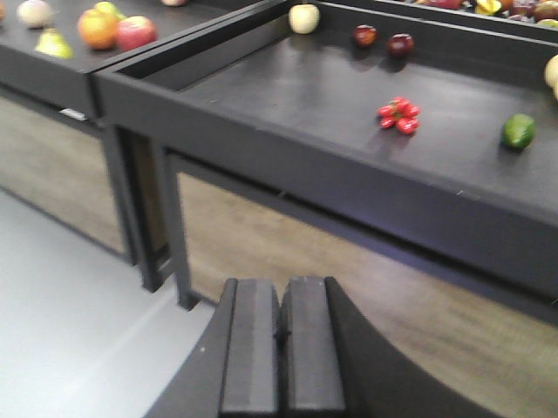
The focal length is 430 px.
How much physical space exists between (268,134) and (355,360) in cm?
60.2

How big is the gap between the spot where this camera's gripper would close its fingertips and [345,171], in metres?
0.521

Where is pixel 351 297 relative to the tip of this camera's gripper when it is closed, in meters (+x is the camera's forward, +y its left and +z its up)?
(0.711, -0.140, -0.173)

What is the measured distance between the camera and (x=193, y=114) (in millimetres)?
733

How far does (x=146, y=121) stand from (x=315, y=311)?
77.7cm

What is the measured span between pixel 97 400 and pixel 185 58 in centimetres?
84.4

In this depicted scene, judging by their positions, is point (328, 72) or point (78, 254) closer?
point (328, 72)

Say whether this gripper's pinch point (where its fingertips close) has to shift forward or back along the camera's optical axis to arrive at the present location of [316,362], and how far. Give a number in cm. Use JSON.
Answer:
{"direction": "back", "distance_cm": 3.6}

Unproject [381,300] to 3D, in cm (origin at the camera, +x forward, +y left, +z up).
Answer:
(81.9, -19.4, -20.6)

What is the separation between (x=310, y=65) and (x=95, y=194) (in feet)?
2.238

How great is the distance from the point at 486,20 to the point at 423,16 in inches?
6.50

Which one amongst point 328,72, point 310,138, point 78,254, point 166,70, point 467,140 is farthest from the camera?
point 78,254

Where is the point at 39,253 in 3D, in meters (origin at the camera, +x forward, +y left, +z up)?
(1.437, 0.791, -0.205)

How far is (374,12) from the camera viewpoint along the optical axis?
47.09 inches

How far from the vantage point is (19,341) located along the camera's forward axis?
1.171m

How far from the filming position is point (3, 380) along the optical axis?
3.538 feet

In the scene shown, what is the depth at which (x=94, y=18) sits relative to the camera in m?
1.067

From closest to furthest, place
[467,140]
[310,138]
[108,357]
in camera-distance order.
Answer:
[310,138]
[467,140]
[108,357]

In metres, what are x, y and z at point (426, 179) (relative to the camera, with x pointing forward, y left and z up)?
(0.574, -0.196, 0.017)

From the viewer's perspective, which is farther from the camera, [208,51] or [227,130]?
[208,51]

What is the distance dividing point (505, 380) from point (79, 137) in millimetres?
1067

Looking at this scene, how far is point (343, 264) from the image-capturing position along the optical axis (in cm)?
82.7

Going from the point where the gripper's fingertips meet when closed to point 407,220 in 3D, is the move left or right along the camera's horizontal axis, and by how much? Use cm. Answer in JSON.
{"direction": "right", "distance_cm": 18.3}

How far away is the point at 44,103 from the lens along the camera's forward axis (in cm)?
112.6

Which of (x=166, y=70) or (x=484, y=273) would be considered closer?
(x=484, y=273)

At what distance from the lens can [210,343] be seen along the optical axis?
9.4cm

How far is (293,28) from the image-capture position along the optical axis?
123.9 centimetres
